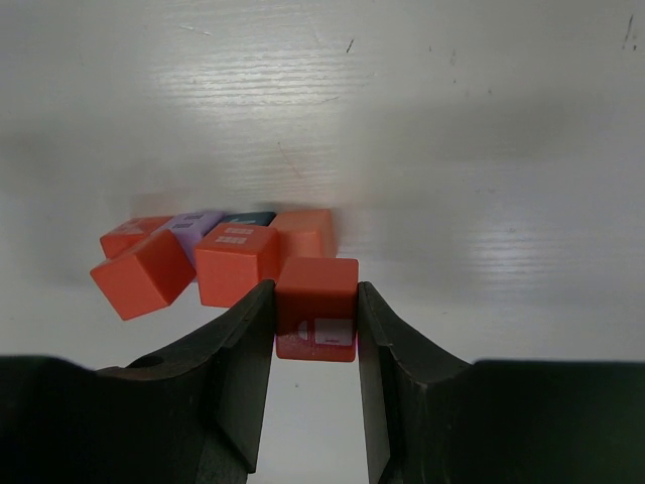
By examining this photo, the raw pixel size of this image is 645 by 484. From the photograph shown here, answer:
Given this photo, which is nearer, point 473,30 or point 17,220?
point 473,30

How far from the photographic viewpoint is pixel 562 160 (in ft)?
0.612

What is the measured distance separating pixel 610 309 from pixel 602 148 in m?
0.090

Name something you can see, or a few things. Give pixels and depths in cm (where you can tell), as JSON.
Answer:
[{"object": "dark blue cube", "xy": [249, 217]}, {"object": "red wood block", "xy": [316, 292], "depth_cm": 13.4}, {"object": "purple cube", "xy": [197, 222], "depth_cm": 21.1}]

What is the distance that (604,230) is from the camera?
197 mm

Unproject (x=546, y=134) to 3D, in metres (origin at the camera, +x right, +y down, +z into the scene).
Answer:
(0.100, -0.049, 0.183)

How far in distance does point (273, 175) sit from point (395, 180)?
0.211 feet

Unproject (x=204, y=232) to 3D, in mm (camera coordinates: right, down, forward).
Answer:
(-65, -3, 201)

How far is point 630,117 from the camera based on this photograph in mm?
175

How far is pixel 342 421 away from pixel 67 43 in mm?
279

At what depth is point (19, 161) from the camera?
229mm

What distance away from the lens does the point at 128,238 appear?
20.7cm

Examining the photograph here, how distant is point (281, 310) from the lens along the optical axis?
137mm

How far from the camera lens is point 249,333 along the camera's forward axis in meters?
0.097

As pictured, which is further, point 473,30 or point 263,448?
point 263,448

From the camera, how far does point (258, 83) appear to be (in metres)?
0.193

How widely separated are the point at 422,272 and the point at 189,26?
172 mm

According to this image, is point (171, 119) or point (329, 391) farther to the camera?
point (329, 391)
